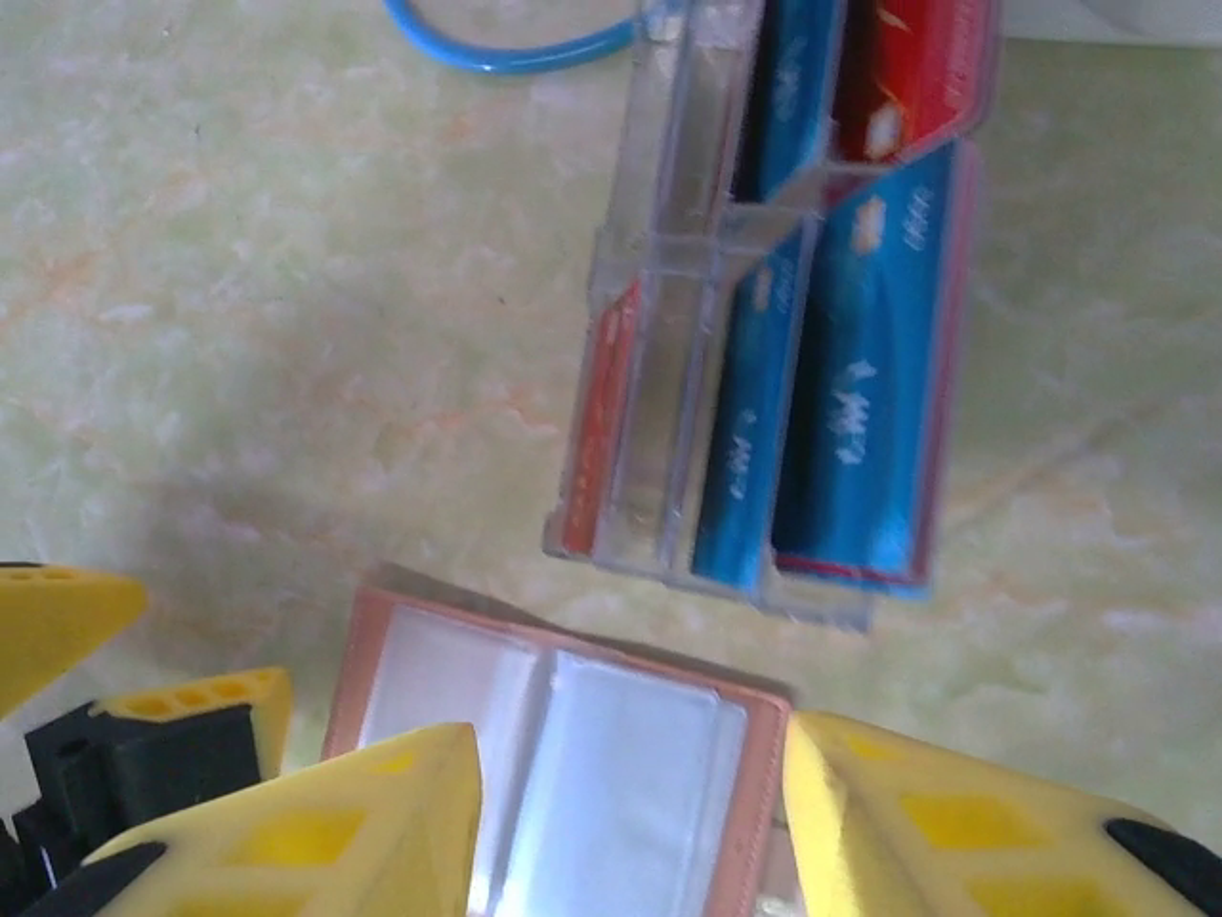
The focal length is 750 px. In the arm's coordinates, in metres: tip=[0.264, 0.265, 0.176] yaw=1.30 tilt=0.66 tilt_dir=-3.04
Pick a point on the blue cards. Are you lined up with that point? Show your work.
Blue cards: at (860, 383)
Spot straight below the gripper: (761, 649)
Error right in the image: about 0.034 m
Error up in the image: about 0.062 m
Image right, in the arm's axes = (cos(yaw), sin(yaw)) = (cos(1.30), sin(1.30)) = (0.267, 0.964)
Image up, in the arm's axes = (-sin(yaw), cos(yaw)) = (-0.964, 0.267)
Move = error right * image right + error up * image up = 0.034 * (0.267, 0.964) + 0.062 * (-0.964, 0.267) = (-0.051, 0.049) m
Target = tip + move = (0.264, 0.265) + (-0.051, 0.049) = (0.213, 0.314) m
Distance to move = sqrt((-0.051)^2 + 0.049^2) = 0.071 m
Lined up (within 0.02 m)? 0.071 >= 0.02, so no
